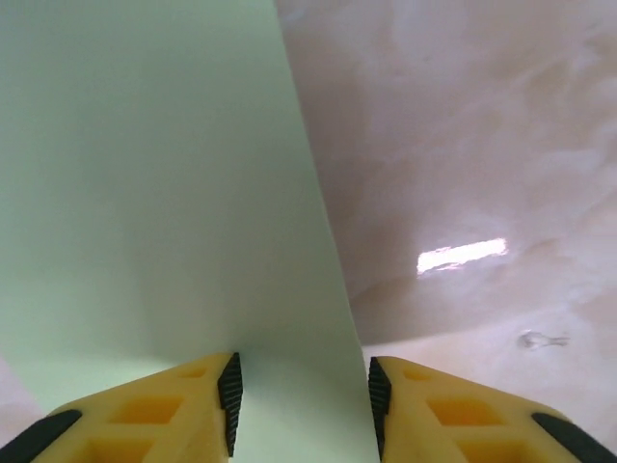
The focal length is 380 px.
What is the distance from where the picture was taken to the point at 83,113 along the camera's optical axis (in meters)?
0.079

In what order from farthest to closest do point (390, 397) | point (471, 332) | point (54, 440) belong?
1. point (471, 332)
2. point (390, 397)
3. point (54, 440)

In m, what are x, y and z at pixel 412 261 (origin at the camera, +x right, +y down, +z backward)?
(0.027, 0.007, -0.094)

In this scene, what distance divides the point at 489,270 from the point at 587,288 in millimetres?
28

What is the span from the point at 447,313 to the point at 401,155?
0.044 m

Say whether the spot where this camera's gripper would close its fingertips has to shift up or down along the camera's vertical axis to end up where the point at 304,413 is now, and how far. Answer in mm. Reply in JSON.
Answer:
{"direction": "down", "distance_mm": 18}

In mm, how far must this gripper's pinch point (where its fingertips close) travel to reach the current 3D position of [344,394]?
21

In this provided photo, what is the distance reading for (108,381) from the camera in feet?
0.351

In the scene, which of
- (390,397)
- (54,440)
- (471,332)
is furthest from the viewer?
(471,332)

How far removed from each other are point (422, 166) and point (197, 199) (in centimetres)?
5.2

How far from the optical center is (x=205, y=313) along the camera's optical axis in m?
0.098

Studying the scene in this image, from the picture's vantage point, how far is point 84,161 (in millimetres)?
83

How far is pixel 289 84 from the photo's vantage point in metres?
0.078

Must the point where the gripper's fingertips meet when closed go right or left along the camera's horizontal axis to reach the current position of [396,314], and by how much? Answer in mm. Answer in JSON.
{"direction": "right", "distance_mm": 24}

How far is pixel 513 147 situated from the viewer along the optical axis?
0.084 metres

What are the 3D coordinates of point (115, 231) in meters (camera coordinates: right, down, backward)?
(-0.044, -0.001, -0.090)

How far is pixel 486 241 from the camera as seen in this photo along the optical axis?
0.302 feet

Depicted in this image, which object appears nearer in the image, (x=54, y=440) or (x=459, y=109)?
(x=54, y=440)

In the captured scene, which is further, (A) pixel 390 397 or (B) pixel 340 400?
(B) pixel 340 400

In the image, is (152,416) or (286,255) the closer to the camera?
(152,416)

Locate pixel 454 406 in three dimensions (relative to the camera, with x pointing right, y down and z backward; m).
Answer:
(0.029, 0.032, -0.071)

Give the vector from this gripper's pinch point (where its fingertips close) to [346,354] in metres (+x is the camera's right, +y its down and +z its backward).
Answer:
(0.011, -0.002, -0.009)

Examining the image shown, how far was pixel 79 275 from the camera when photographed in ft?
0.308

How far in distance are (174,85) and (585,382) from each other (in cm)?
13.6

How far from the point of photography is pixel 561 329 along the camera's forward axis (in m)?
0.102

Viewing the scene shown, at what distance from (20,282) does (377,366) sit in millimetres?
90

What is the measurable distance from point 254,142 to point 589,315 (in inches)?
3.89
